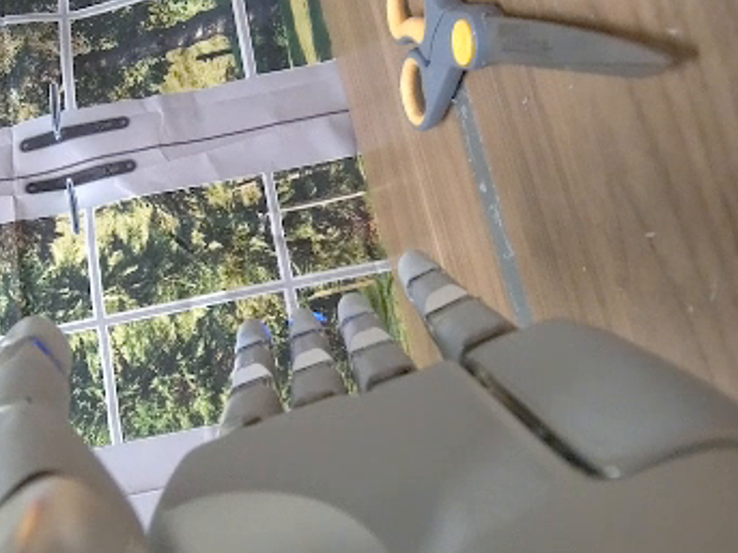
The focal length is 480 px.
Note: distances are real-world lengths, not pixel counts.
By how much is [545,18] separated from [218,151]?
37.6 cm

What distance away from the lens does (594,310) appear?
0.667 feet

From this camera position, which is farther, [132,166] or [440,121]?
[132,166]

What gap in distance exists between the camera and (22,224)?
43.3cm

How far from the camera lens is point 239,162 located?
49.2cm

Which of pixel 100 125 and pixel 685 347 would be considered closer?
pixel 685 347

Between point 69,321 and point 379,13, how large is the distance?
385 millimetres

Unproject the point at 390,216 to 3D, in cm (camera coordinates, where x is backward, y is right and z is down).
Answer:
(-46.3, 1.5, -5.2)

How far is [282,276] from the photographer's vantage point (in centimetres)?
49.1

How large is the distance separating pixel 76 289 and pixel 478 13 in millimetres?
428

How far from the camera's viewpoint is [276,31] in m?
0.517

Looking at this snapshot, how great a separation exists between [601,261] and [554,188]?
0.103 feet

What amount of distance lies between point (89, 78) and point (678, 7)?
1.700 ft

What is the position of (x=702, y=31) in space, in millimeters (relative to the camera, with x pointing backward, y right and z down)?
(-134, 74, -53)

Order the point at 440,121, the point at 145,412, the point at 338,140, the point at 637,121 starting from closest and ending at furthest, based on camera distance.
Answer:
the point at 637,121 < the point at 440,121 < the point at 145,412 < the point at 338,140

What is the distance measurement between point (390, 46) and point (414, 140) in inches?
2.46

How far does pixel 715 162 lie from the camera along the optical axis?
0.464 feet

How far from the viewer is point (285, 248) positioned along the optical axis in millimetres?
496

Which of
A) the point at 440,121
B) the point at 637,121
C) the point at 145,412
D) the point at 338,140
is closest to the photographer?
the point at 637,121

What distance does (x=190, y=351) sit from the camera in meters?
0.460

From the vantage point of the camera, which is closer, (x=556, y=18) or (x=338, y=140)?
(x=556, y=18)

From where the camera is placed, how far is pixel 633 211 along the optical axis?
17.1cm

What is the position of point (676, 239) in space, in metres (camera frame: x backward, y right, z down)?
(-0.159, 0.082, -0.009)
